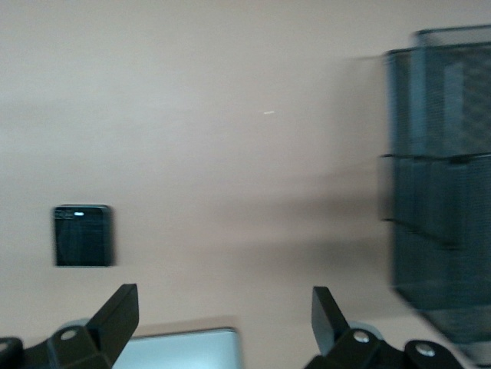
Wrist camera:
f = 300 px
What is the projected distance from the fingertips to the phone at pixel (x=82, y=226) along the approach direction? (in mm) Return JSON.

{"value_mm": 231}

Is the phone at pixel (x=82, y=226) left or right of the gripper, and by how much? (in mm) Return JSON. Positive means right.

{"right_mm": -207}

